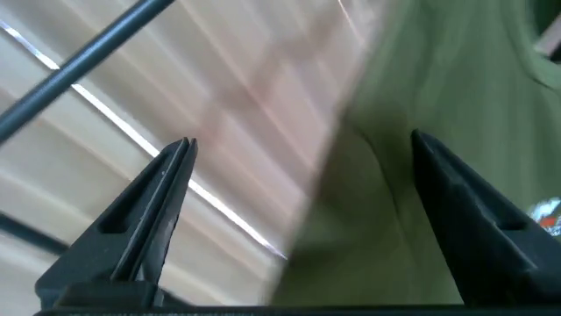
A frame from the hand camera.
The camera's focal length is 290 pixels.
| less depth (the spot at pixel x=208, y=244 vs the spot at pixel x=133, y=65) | the spot at pixel x=133, y=65 |
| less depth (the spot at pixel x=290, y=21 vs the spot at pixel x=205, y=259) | the spot at pixel x=290, y=21 |
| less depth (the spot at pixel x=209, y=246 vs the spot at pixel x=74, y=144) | the spot at pixel x=74, y=144 |
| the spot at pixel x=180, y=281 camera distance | 30.9 in |
